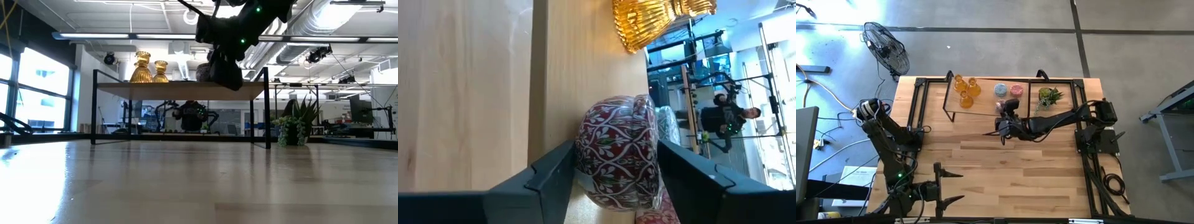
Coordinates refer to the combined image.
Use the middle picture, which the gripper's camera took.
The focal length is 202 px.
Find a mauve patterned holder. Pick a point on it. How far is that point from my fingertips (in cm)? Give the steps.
Where the fingertips would meet: at (620, 146), depth ≈ 10.9 cm
Mauve patterned holder: at (615, 153), depth ≈ 8.7 cm
Ahead = object depth - fingertip depth = 8.7 - 10.9 = -2.2 cm
Right of the fingertips ≈ -0.4 cm
Down from the fingertips ≈ -0.1 cm
Distance = √(ahead² + right² + down²) = √((-2.2)² + (-0.4)² + (-0.1)²) = 2.2 cm
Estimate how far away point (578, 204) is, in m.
0.111
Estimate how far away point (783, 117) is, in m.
2.938
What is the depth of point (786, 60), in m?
3.000
